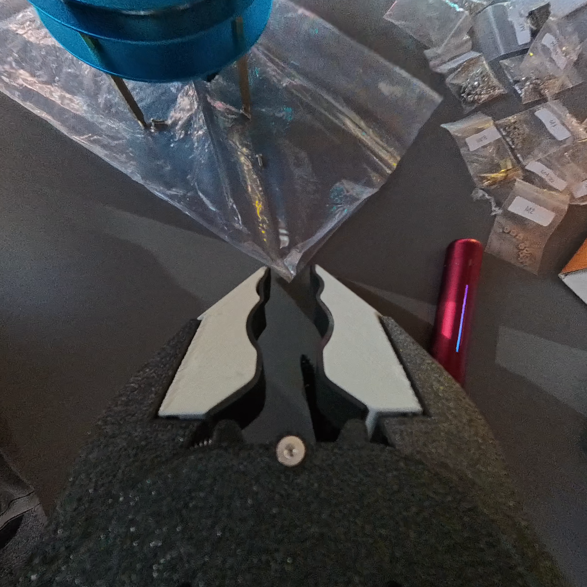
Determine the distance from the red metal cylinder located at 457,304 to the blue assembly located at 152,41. 201 millimeters
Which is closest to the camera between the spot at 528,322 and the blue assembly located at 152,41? the blue assembly located at 152,41
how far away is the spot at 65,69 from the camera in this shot 167 millimeters
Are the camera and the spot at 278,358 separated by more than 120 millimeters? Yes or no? yes
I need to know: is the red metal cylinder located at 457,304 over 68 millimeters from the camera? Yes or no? yes
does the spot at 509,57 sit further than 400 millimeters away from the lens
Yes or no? no
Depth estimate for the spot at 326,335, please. 94 millimeters
